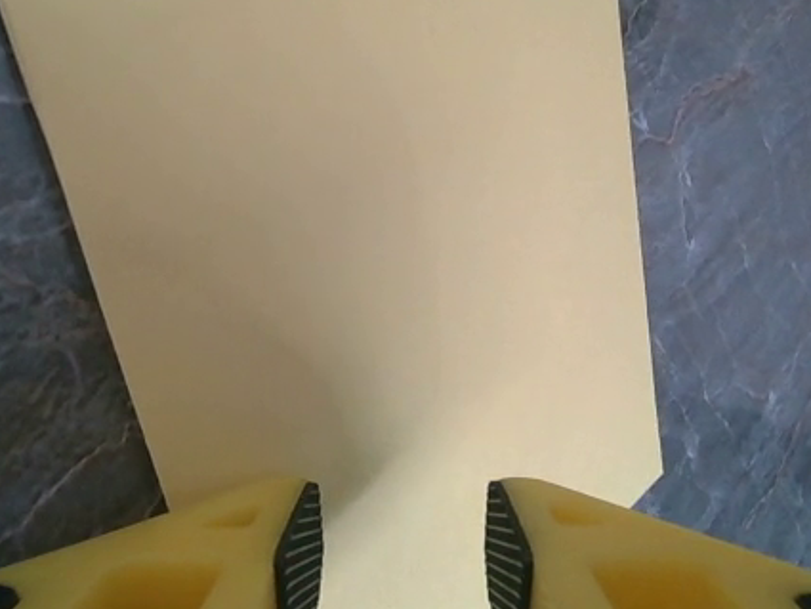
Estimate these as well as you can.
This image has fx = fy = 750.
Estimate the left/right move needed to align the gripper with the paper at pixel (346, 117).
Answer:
0.3in to the left.
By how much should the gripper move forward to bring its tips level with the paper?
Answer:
0.9in.
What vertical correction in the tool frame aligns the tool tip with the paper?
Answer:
1.7in up.
